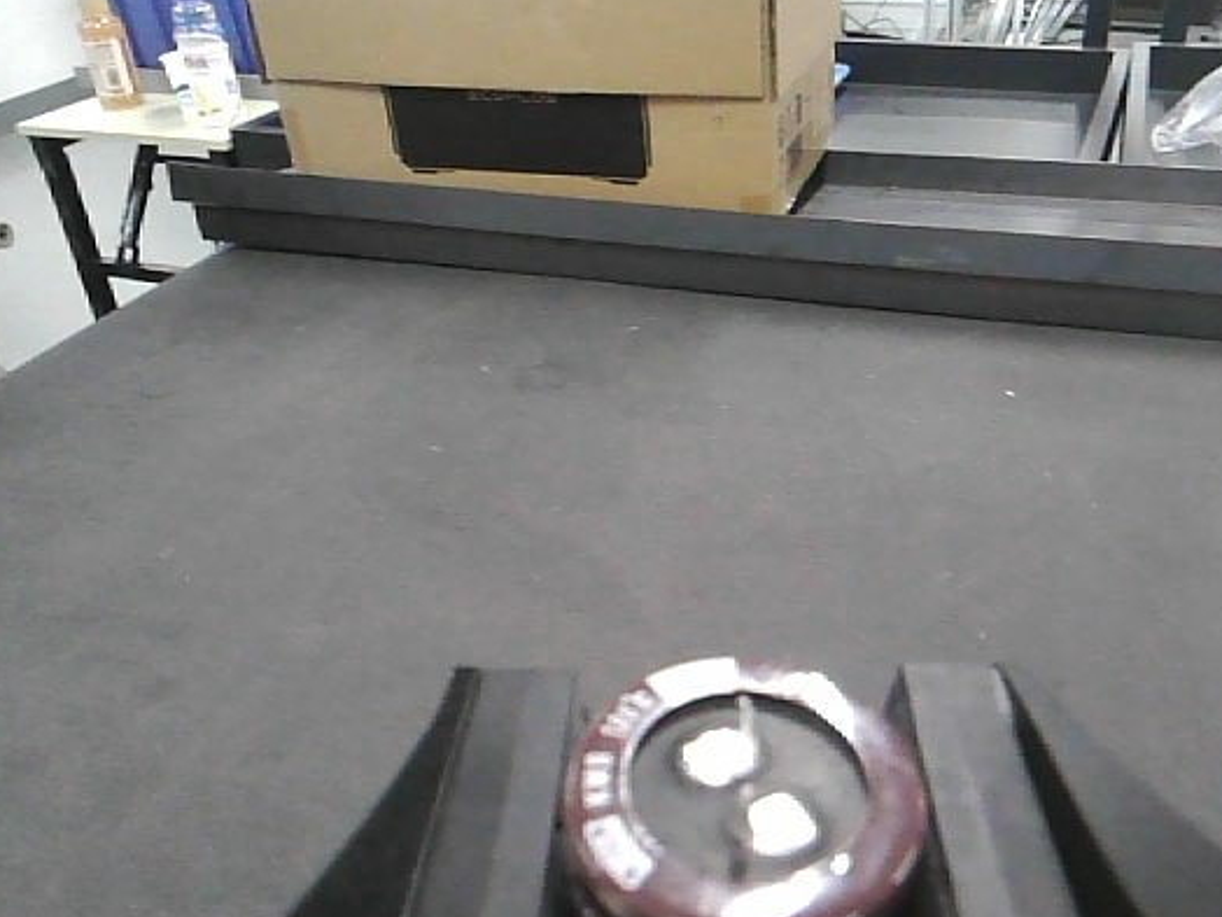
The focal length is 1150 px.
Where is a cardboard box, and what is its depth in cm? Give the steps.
Location: (537, 45)
Endpoints: (267, 65), (833, 65)
Apparent size = 833 − 267 = 566 px
Actual size ≈ 51.6 cm
Depth = focal length × actual size / apparent size = 1150 × 51.6 / 566 = 104.8 cm
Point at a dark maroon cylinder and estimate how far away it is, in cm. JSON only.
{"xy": [747, 813], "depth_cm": 9.2}
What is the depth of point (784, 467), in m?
0.768
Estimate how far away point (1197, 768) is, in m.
0.550
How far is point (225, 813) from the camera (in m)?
0.538
